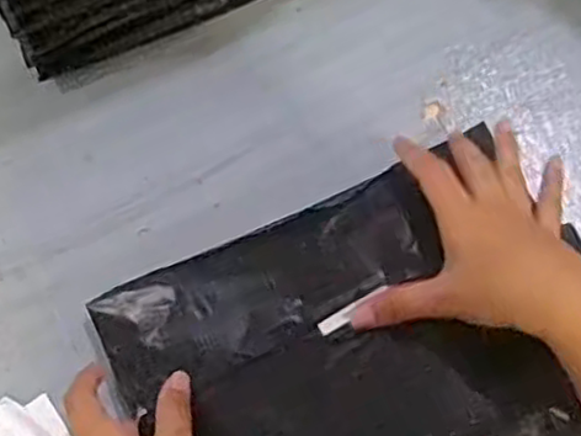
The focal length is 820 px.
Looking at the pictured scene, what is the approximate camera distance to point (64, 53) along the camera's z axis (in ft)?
1.980

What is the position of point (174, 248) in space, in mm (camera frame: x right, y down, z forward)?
(-73, 21, 529)

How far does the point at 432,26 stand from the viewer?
61.5 cm

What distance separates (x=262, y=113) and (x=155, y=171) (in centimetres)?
8.6

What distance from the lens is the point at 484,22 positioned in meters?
0.608

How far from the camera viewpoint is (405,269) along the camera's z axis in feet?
1.508

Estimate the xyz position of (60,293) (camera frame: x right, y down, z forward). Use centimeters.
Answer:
(-14.5, 5.0, 52.7)

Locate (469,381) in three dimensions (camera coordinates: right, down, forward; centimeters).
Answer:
(9.6, 8.8, 42.8)

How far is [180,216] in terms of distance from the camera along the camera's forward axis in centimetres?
54.8

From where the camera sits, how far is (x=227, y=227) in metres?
0.532

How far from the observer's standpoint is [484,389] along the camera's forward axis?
1.394 ft

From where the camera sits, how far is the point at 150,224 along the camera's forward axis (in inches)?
21.54

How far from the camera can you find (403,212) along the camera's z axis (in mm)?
483
